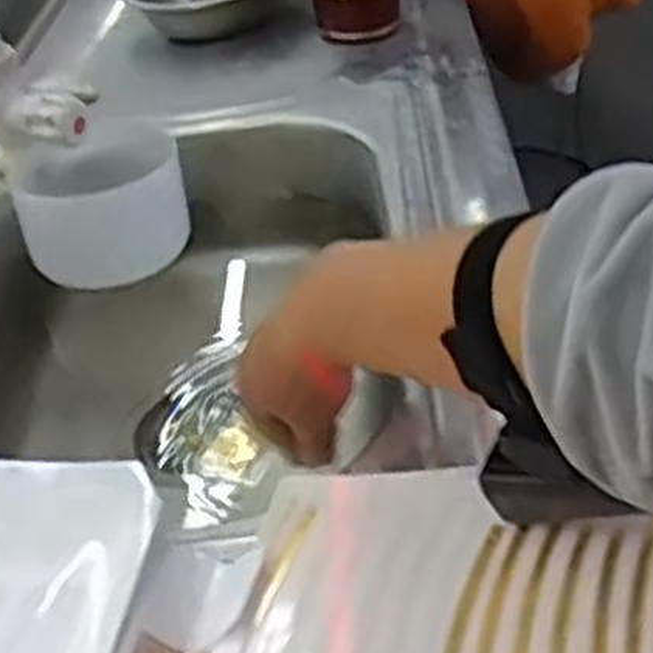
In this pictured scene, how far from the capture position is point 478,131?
75.5 cm

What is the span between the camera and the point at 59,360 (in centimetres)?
82.8

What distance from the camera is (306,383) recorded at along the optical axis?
0.510 meters

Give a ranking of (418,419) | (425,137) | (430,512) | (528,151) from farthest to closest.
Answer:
(528,151), (425,137), (418,419), (430,512)

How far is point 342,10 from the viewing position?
36.11 inches

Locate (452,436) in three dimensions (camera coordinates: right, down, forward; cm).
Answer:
(5.9, 5.1, 51.0)

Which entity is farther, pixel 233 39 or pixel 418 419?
pixel 233 39

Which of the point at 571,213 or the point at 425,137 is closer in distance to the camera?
the point at 571,213

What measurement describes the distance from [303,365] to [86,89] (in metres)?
0.494

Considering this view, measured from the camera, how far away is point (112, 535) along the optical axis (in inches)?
17.70

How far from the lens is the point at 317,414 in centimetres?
52.8

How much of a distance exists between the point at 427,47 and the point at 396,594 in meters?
0.580

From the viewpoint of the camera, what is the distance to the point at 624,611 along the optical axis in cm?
40.2

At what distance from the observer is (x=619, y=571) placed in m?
0.415

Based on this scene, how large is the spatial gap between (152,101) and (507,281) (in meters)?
0.630

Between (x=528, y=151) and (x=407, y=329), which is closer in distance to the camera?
(x=407, y=329)

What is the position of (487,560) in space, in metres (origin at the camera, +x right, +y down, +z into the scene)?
(0.064, 0.093, 0.435)

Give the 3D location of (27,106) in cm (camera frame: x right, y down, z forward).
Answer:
(-21.6, -15.9, 76.5)

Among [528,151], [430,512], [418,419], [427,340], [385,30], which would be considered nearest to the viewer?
[427,340]

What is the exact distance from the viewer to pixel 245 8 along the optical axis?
0.968 metres

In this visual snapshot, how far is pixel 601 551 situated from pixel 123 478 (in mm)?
201

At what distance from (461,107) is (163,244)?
0.793 feet

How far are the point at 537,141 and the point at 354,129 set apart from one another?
1368 mm
